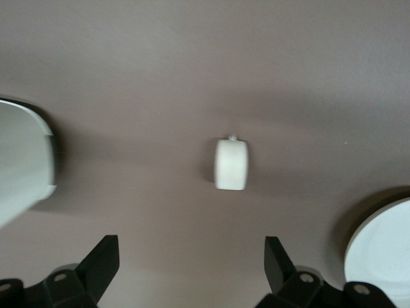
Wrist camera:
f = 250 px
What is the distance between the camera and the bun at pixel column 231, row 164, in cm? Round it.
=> 29
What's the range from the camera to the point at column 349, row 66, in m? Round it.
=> 0.28
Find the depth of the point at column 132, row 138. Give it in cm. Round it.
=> 32
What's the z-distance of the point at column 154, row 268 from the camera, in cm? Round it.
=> 39
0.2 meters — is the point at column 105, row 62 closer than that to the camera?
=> nope
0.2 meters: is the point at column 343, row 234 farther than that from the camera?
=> yep
